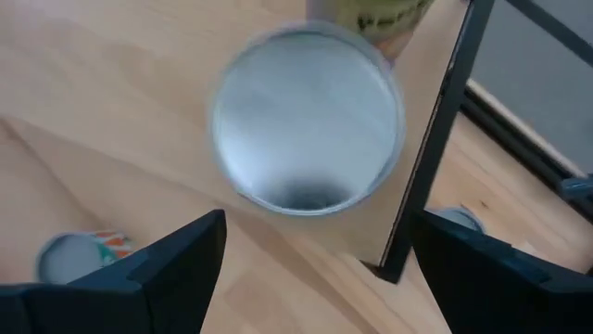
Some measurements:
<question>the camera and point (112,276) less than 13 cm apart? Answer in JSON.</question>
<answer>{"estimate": true}</answer>
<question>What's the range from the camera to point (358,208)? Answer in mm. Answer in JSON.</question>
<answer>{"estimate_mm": 205}</answer>
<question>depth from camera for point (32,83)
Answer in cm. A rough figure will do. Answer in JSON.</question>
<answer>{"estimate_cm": 22}</answer>
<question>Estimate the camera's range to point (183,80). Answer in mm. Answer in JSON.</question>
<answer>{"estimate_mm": 215}</answer>
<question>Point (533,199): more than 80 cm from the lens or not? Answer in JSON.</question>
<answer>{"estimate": false}</answer>
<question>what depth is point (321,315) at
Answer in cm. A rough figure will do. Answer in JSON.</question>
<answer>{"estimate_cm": 33}</answer>
